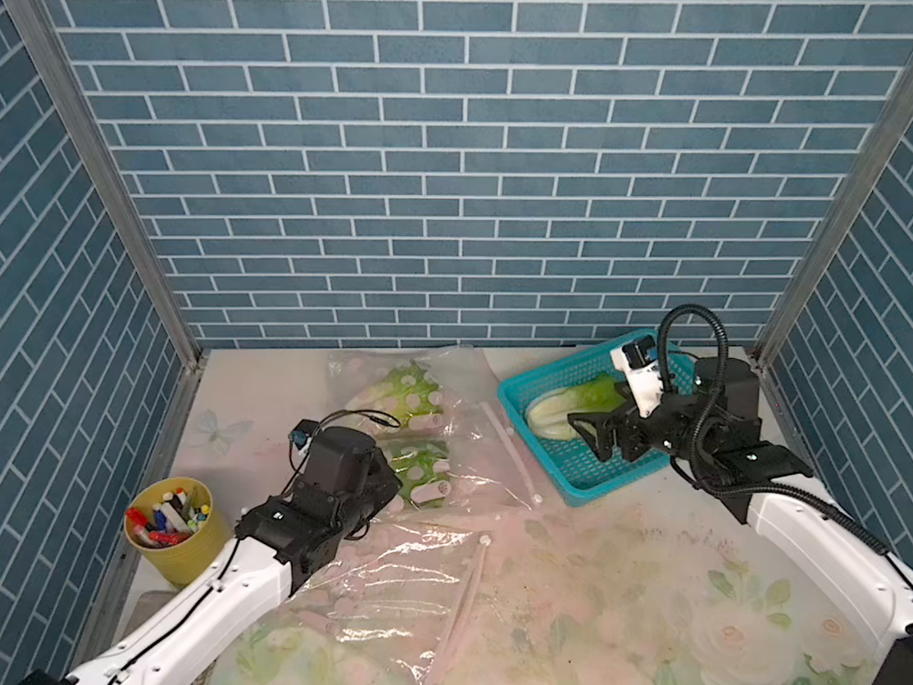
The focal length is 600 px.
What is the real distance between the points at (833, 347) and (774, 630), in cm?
51.2
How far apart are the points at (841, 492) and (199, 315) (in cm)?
123.4
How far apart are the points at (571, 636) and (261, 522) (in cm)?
51.2
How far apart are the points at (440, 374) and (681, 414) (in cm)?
57.9
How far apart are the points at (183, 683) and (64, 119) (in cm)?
83.0
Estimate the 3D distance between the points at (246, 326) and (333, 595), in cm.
60.0
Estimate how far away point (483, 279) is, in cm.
113.7
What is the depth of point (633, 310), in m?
1.199
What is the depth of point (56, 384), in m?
0.852
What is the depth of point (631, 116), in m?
0.904
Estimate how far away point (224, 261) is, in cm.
110.3
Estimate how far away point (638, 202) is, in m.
1.023
